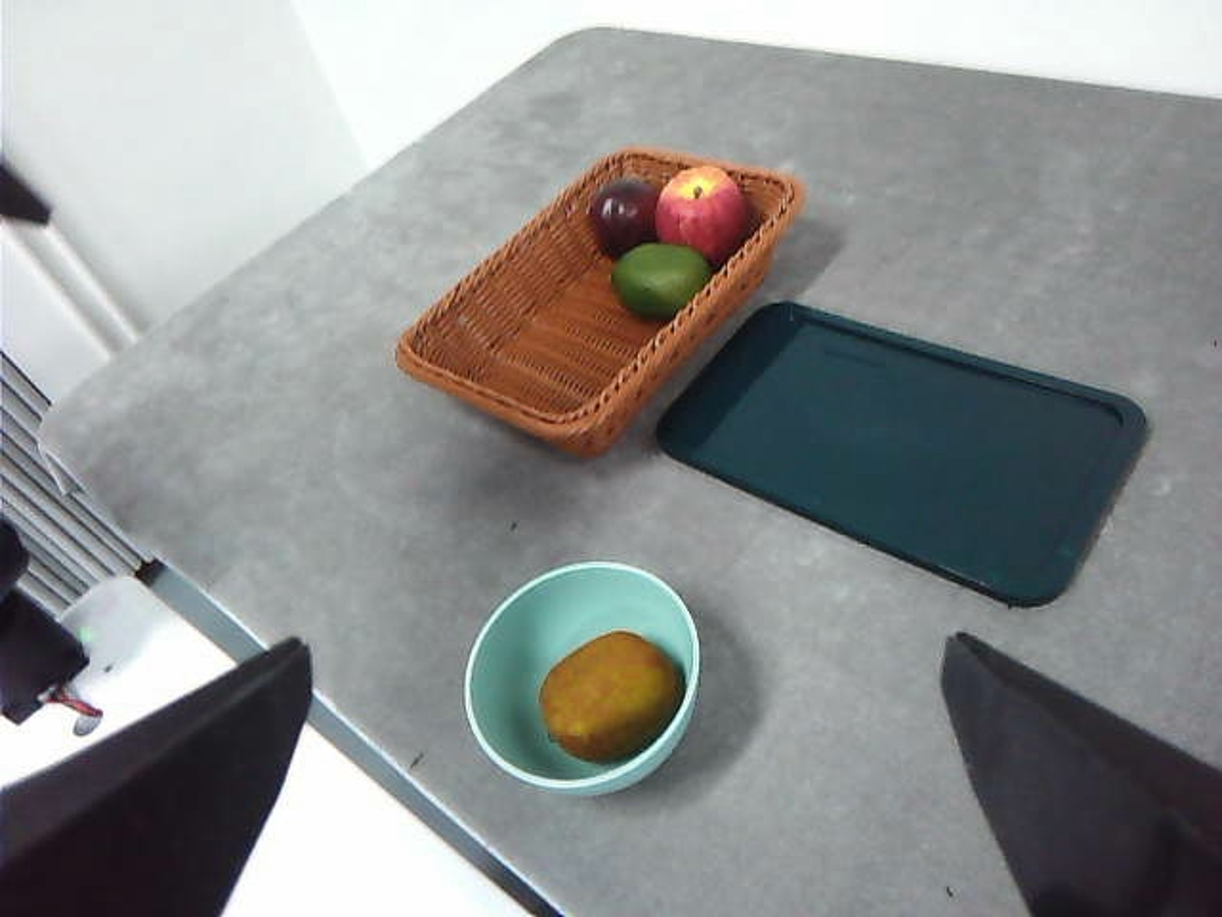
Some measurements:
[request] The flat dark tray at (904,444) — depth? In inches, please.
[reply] approx. 21.2 in
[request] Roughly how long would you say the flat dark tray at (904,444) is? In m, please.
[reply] approx. 0.268 m
